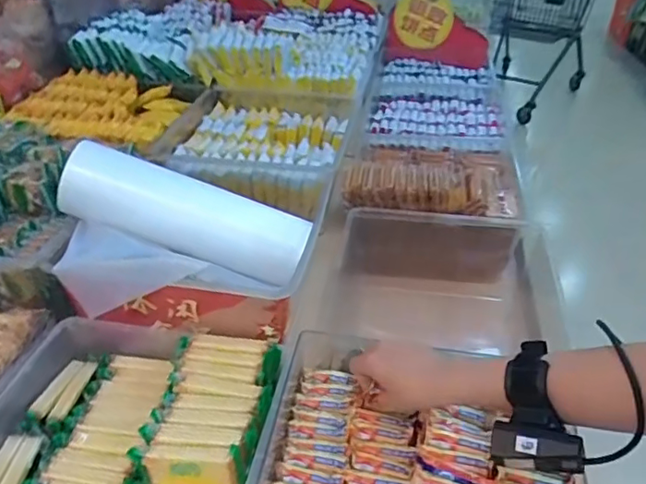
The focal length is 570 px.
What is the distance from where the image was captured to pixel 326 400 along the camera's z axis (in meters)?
0.658

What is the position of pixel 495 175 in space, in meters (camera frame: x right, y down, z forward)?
(0.318, -0.122, 1.047)

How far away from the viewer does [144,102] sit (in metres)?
1.051

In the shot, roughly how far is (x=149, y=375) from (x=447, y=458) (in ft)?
1.161

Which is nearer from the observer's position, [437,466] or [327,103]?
[437,466]

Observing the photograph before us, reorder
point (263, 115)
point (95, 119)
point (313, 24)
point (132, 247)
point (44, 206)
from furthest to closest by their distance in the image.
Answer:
point (313, 24)
point (263, 115)
point (95, 119)
point (44, 206)
point (132, 247)

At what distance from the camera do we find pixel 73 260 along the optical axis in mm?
641

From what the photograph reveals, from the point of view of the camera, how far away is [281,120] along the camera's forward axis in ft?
3.517

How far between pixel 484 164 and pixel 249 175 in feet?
1.553

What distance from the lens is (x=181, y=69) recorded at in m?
1.059

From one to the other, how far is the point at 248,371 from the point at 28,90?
0.740m

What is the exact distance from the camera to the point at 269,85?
104.4cm

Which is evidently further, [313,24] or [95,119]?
[313,24]

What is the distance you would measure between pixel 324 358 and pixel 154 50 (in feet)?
2.272

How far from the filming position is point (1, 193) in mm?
762

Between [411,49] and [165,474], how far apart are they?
1.337 m

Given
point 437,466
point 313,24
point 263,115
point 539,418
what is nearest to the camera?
point 539,418

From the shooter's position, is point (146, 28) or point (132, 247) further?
point (146, 28)

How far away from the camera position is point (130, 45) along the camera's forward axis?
1050 millimetres

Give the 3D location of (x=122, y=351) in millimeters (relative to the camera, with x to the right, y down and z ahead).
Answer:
(-251, 137, 707)

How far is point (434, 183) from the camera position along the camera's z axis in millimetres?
920

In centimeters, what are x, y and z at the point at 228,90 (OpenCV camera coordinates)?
(-18.0, -28.9, 107.8)

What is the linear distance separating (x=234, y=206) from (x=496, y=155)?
646 millimetres
